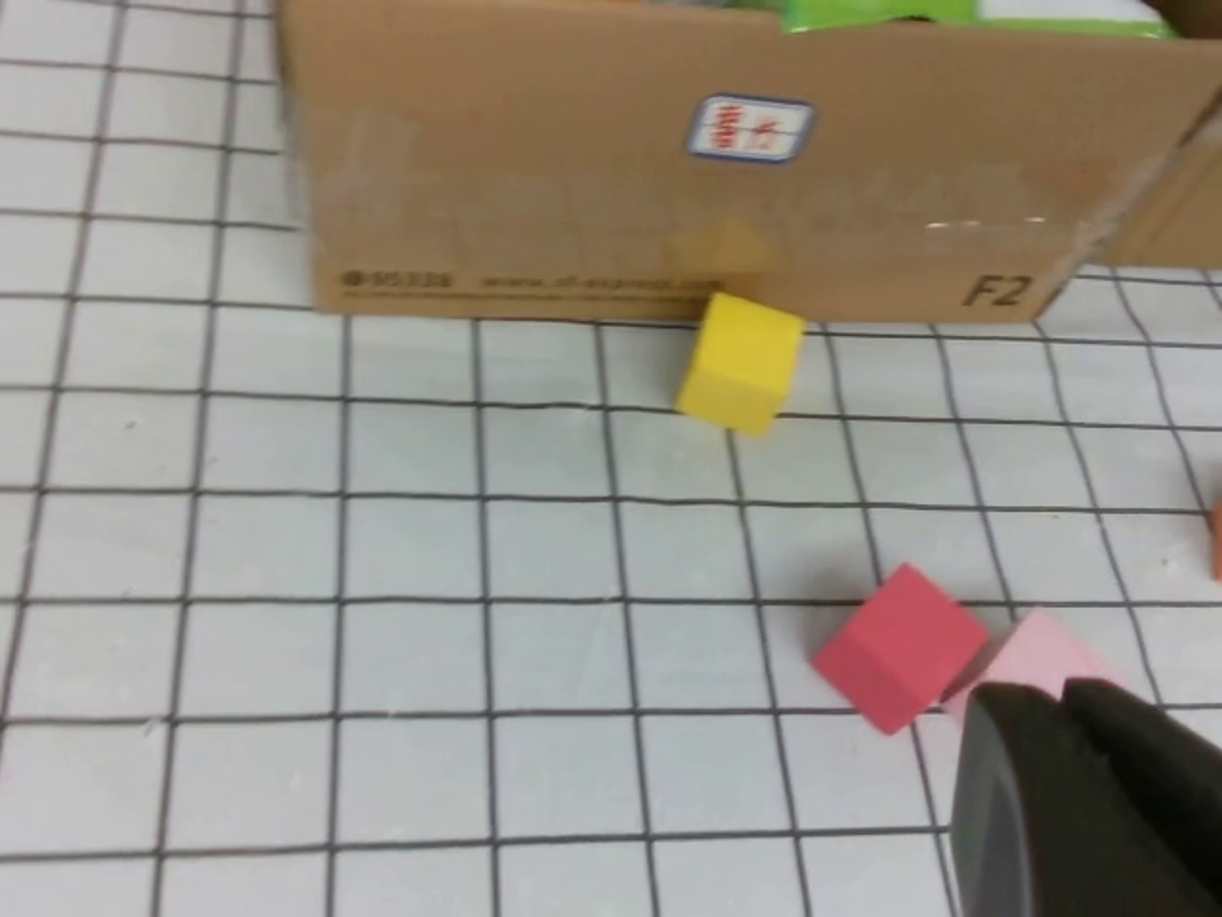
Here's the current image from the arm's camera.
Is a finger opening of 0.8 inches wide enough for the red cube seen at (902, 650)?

No.

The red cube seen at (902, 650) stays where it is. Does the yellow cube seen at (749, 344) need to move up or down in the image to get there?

Down.

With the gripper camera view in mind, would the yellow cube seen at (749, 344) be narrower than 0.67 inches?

No.

